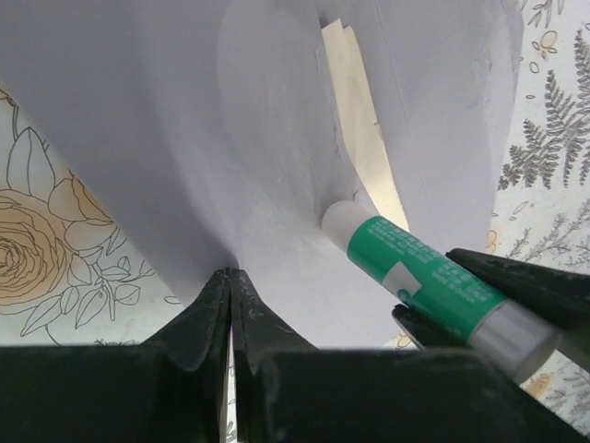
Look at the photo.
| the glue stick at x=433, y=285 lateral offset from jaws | 5.9 cm to the right. |
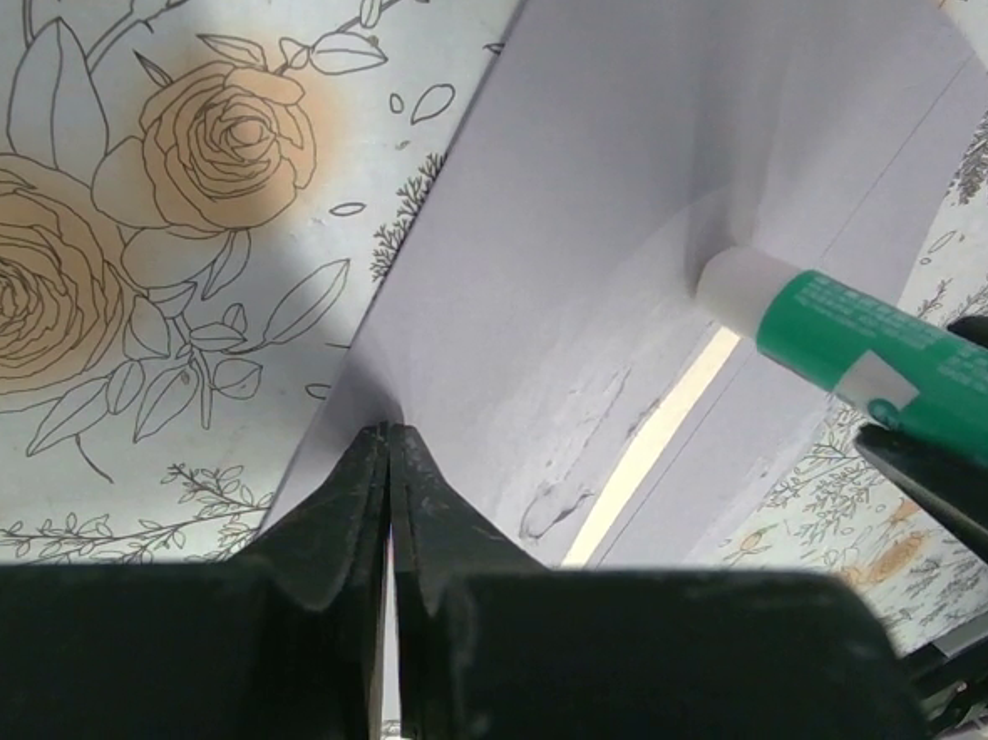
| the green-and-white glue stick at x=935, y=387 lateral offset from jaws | 9.0 cm to the right. |
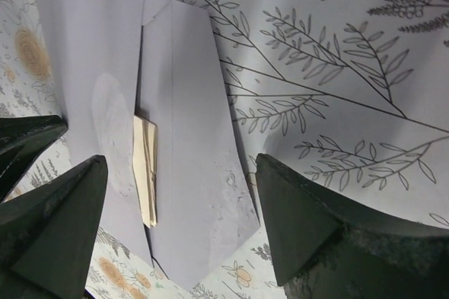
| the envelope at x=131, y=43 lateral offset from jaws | 2.6 cm to the left. |
